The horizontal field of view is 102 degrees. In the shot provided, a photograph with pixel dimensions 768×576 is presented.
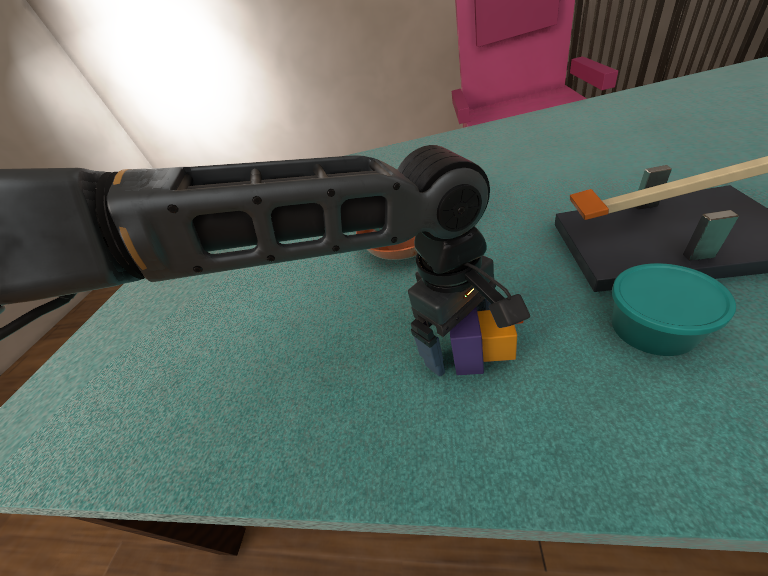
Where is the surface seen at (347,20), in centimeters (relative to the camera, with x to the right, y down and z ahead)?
(-27.4, -200.6, 233.1)

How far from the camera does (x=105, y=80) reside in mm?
2734

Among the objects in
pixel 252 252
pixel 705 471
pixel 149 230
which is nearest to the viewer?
pixel 149 230

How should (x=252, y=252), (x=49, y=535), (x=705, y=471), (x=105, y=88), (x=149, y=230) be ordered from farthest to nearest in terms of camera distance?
(x=105, y=88) → (x=49, y=535) → (x=705, y=471) → (x=252, y=252) → (x=149, y=230)

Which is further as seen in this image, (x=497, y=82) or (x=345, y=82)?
(x=345, y=82)

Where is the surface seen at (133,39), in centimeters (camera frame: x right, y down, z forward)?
(-202.5, -200.9, 251.3)

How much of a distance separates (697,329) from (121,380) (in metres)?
0.84

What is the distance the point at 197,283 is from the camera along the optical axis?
745 millimetres

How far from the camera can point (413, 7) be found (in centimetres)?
225.3

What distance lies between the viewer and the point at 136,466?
1.404 feet

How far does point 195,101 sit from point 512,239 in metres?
3.34

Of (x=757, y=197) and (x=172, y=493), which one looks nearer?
(x=172, y=493)

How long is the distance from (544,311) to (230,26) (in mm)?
3179

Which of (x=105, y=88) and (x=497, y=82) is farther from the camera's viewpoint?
(x=105, y=88)

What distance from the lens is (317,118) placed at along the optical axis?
2.82 m

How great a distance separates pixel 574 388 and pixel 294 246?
0.35 meters

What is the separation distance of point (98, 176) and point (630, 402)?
508 mm

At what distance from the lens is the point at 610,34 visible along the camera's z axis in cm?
227.3

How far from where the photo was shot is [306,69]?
8.414 feet

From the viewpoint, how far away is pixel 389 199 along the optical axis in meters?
0.24

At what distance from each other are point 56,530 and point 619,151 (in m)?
2.20

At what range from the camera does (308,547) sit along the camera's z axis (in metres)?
0.94

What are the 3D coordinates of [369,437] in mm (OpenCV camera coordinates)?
(-18, 182, 378)
